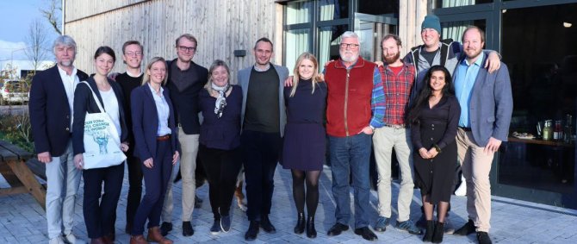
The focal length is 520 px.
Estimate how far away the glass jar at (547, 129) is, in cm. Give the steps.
Edges: (547, 119), (547, 140)
True size ≈ 25.4 cm
Size in the image = 140 - 119 = 21 px
Distance = focal length * true size / size in the image = 520 * 25.4 / 21 = 629.0 cm
